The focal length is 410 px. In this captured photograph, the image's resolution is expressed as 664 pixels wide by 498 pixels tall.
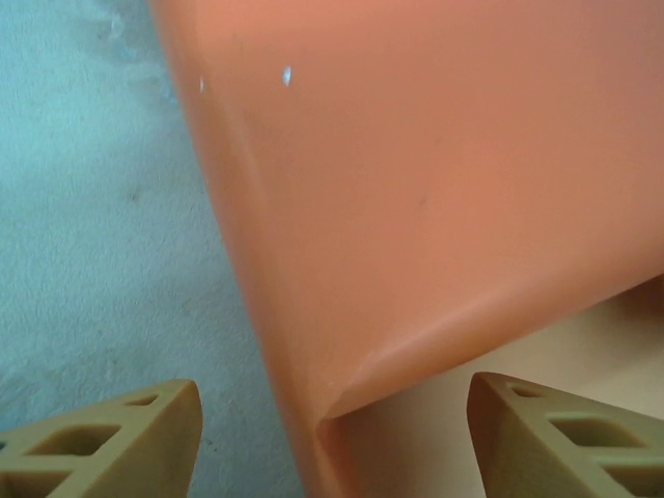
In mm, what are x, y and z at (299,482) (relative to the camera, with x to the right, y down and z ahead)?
(-8, 68, 115)

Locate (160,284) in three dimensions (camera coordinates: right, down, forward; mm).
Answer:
(-56, 13, 134)

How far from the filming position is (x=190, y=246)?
140 mm

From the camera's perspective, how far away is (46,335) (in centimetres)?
12.6

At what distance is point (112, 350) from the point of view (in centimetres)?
12.5

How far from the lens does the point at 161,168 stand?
0.150m

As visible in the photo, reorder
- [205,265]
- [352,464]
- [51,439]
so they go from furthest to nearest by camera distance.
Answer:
[205,265] > [352,464] > [51,439]

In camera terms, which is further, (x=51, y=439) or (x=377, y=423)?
(x=377, y=423)

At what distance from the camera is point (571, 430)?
0.232 ft

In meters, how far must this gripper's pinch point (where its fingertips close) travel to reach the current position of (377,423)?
0.036

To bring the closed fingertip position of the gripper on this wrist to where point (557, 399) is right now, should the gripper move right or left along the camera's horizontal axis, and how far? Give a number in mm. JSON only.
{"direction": "right", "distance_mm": 43}

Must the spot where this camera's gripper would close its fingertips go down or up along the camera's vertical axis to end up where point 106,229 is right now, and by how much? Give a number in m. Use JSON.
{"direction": "up", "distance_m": 0.040}

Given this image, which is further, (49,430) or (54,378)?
(54,378)

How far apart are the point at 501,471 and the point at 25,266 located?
0.493 ft

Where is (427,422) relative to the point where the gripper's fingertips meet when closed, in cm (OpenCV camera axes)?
(2.9, 1.9, 2.7)

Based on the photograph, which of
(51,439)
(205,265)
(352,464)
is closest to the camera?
(51,439)

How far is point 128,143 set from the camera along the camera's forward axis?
15.4 cm

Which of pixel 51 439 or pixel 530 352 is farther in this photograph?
pixel 530 352

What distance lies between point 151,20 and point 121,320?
134 mm

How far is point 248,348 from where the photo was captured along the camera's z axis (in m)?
0.128

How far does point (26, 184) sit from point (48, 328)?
2.19 inches

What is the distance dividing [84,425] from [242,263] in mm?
71

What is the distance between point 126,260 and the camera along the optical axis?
13.6cm

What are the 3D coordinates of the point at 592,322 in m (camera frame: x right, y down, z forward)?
(0.090, 0.026, 0.136)

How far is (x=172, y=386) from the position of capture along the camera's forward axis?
0.086 m

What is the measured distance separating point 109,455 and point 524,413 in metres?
0.069

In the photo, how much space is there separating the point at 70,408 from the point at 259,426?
0.056 metres
